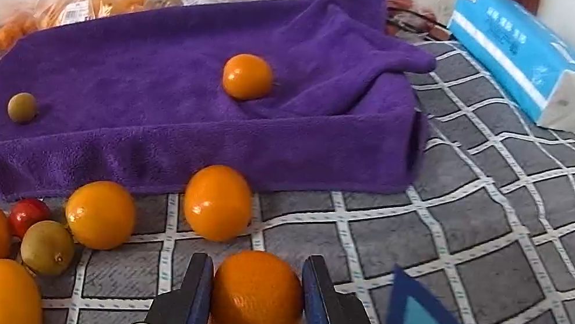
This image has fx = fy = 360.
- With view-space z negative in front of the camera, would the small red fruit at (30, 215) or the small orange at (247, 76) have a z of smaller magnitude? Answer the small orange at (247, 76) or the small red fruit at (30, 215).
- The small red fruit.
- If the robot pushed the small green fruit at (22, 107) sideways toward the blue tissue pack, would it push to the right or left, as seen by the camera?
- Right.
- At a constant speed, which of the small red fruit at (30, 215) or the small green fruit at (22, 107) would the camera reach later if heading straight for it?
- The small green fruit.
- If a scanner swept across the photo starting from its right edge, which would it reach first, the small orange at (247, 76) or the blue tissue pack?
- The blue tissue pack.
- If the image is rotated 180 degrees, which side of the small orange at (247, 76) does the small green fruit at (22, 107) end up on: right or left?
- Right.
- If the picture loses rows of pixels from its top, does the blue tissue pack outlast the small red fruit at (30, 215)?
- No.
